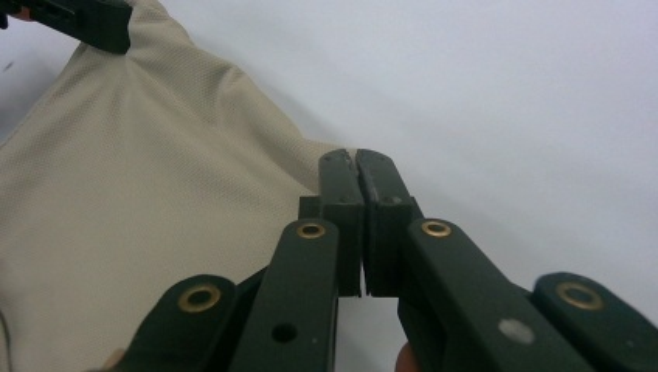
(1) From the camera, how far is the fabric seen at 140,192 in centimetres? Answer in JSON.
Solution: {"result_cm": 16.2}
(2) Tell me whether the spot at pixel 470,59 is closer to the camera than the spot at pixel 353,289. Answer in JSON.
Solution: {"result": false}
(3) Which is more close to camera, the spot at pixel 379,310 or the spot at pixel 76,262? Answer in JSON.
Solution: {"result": "spot at pixel 379,310"}
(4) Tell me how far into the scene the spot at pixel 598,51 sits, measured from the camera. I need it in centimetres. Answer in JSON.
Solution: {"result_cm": 19.0}
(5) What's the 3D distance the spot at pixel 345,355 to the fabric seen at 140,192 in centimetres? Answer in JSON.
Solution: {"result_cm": 12.0}
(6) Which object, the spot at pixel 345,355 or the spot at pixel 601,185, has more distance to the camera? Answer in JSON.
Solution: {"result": "spot at pixel 601,185"}
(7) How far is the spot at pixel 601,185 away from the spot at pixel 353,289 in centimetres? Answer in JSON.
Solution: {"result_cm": 13.2}
